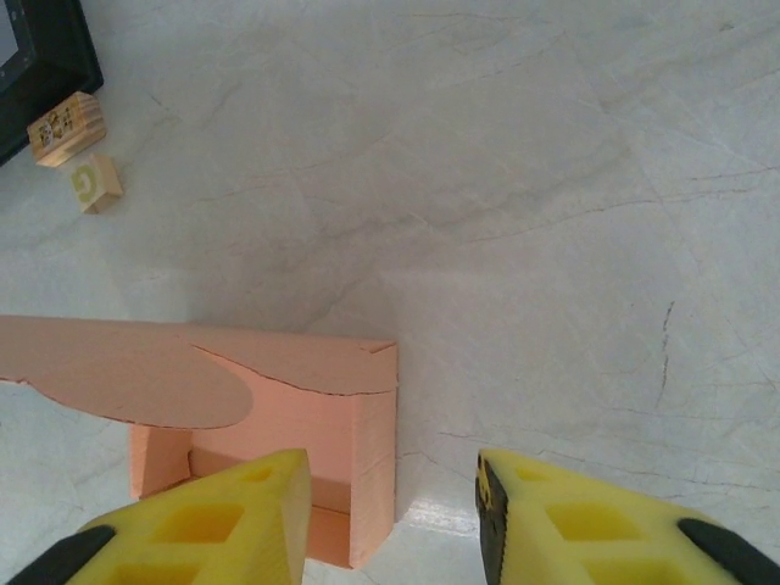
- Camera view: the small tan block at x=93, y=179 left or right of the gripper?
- Left
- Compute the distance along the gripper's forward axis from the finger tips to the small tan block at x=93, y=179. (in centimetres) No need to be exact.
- 25 cm
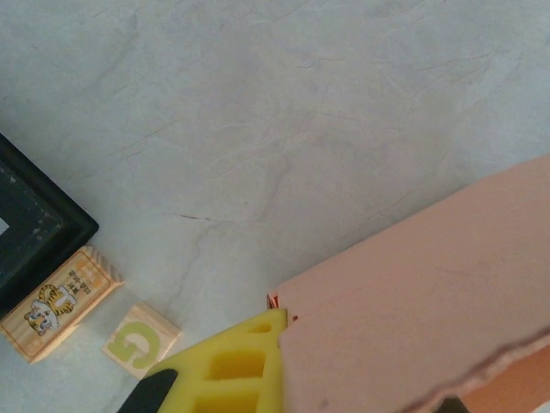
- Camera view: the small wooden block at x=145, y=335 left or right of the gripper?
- Left
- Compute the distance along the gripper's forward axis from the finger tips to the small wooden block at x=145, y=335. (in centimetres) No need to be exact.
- 7 cm
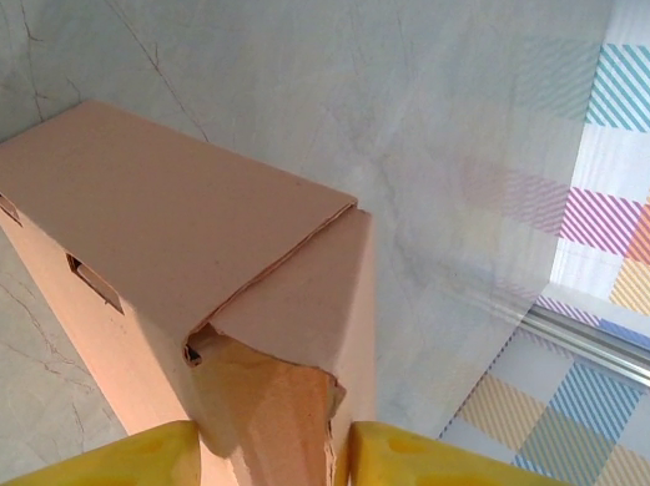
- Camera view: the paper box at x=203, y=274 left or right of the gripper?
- Left
